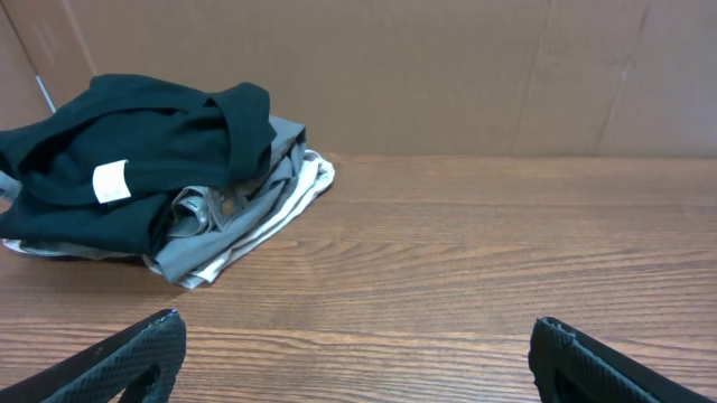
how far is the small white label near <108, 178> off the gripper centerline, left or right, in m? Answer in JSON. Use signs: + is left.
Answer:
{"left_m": 0.212}
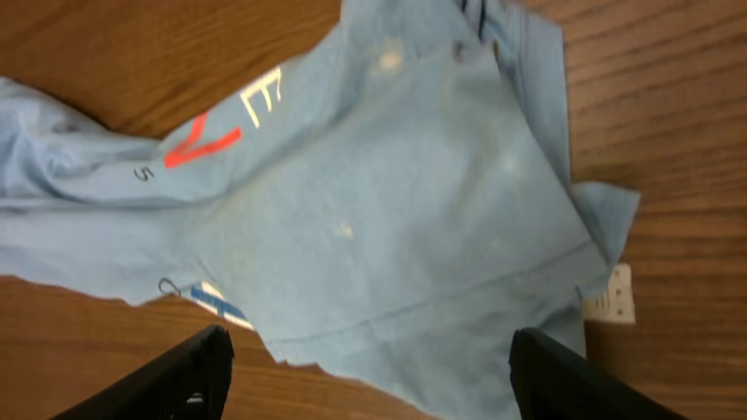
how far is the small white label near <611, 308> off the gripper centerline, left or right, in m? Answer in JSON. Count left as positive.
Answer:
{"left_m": -0.111}
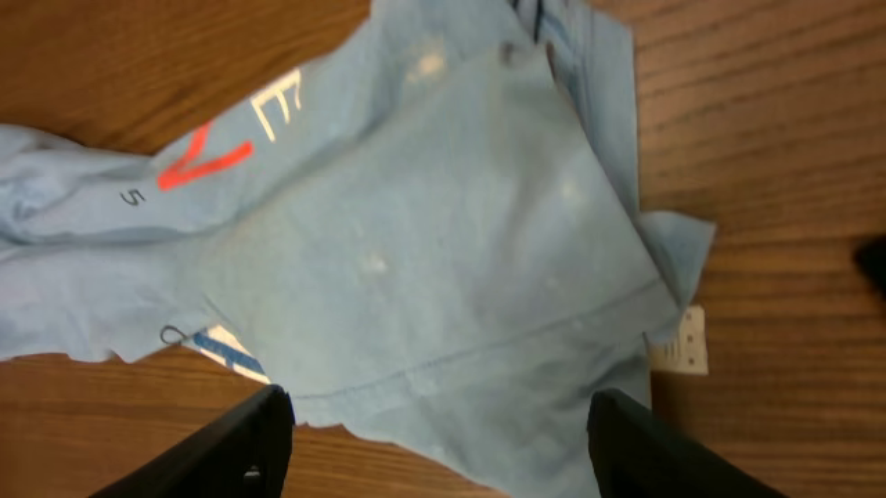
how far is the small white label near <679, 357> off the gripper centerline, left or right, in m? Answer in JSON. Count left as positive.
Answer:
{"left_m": -0.096}
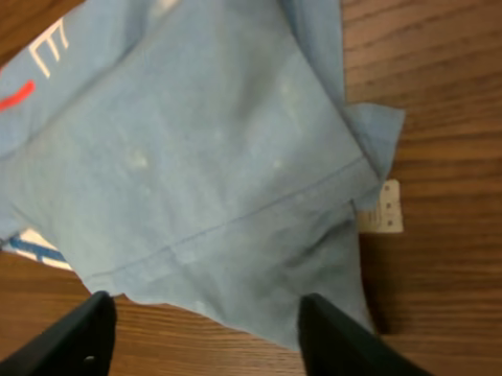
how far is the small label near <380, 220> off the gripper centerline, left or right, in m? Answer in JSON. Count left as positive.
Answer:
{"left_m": -0.089}
